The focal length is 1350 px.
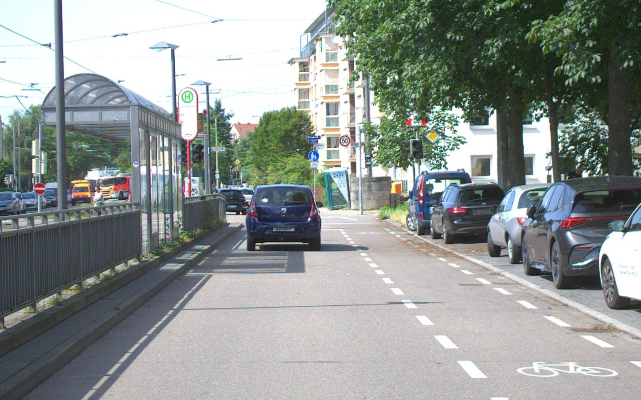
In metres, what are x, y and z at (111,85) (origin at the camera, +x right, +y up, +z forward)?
(-3.84, 2.09, 24.80)

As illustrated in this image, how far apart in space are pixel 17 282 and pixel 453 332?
473cm

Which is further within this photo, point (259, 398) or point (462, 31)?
point (462, 31)

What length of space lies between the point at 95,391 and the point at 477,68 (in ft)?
80.4

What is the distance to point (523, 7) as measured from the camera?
92.8 ft

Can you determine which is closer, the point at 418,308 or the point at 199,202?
the point at 418,308

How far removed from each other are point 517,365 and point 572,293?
725cm

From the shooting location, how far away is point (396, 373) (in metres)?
11.0

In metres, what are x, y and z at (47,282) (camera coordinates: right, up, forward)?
(-2.68, -0.80, 13.17)

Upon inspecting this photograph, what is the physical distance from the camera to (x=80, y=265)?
597 inches

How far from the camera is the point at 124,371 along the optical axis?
11.0 m

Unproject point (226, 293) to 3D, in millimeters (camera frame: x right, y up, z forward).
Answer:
(-1314, -1299, 18773)

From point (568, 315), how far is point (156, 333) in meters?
5.10

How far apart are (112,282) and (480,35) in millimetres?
14033

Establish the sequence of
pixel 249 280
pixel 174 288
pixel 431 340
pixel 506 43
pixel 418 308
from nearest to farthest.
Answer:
pixel 431 340 < pixel 418 308 < pixel 174 288 < pixel 249 280 < pixel 506 43

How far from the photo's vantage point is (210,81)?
142 ft

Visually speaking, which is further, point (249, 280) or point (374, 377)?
point (249, 280)

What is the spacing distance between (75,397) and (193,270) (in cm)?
1270

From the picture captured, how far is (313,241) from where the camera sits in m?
30.4

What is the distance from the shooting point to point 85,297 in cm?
1504

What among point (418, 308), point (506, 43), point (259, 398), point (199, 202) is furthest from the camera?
point (199, 202)

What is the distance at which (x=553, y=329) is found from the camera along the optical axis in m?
14.5

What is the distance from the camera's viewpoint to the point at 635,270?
50.3 feet
